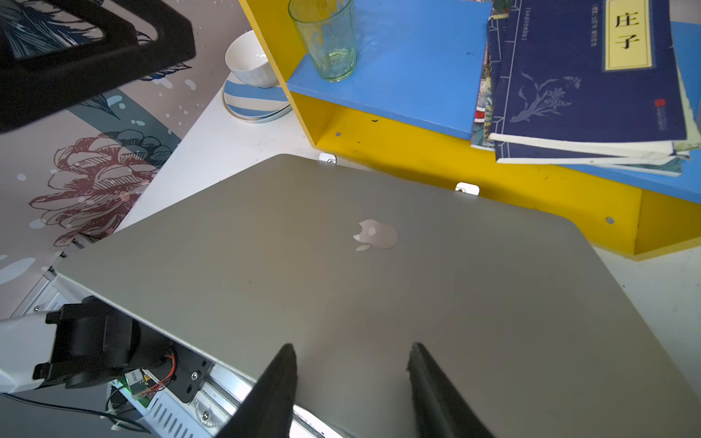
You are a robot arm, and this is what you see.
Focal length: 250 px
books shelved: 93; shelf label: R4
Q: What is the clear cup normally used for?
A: It is normally used for drinking.
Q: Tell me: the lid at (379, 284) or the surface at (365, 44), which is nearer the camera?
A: the lid at (379, 284)
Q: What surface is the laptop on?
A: It is on a white tabletop.
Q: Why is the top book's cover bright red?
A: The top book's cover is actually dark blue, not bright red.
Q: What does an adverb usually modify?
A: An adverb usually modifies a verb, an adjective or another adverb.
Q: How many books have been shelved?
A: 93 books
